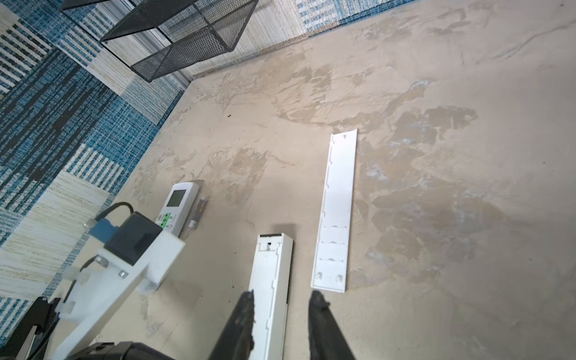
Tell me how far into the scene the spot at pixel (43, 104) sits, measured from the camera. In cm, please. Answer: 49.1 cm, roughly.
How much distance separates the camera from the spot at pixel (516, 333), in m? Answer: 0.134 m.
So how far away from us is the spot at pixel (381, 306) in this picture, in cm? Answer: 17.1 cm from the camera.
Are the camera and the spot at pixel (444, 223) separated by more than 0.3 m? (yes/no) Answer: No
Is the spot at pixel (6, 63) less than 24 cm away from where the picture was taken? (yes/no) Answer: No
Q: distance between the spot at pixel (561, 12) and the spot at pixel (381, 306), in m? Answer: Straight line: 0.273 m.
